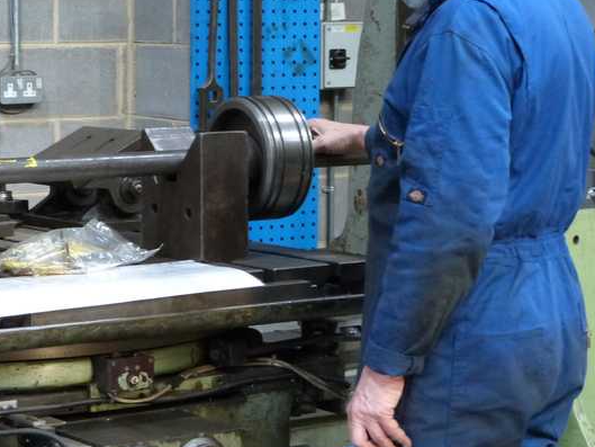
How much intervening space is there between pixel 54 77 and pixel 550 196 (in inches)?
91.9

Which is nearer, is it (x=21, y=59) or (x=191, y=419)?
(x=191, y=419)

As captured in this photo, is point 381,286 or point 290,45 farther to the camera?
point 290,45

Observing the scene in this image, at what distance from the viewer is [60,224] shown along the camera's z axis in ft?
8.54

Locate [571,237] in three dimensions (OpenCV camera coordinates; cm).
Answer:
(43, 2, 260)

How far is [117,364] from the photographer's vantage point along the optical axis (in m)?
2.07

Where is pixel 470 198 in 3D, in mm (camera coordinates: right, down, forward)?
(203, -29, 1929)

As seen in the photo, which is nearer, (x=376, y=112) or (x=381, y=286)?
(x=381, y=286)

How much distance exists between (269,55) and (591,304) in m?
1.74

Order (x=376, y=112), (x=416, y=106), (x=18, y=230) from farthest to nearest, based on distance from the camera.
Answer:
(x=376, y=112), (x=18, y=230), (x=416, y=106)

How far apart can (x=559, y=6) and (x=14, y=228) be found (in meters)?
0.93

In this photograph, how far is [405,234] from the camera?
6.42ft

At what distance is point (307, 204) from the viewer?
430 centimetres

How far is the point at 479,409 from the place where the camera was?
2.02m

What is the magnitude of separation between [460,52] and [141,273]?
53 cm

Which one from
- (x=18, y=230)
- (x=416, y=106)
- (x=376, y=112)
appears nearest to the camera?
(x=416, y=106)

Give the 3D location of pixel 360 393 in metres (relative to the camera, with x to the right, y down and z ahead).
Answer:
(0.08, 0.21, 2.05)

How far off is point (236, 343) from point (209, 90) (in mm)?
1917

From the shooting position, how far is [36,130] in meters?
4.16

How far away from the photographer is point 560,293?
2.09m

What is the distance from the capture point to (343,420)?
98.6 inches

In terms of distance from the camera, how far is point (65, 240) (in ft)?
7.52

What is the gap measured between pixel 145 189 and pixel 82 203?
308 millimetres
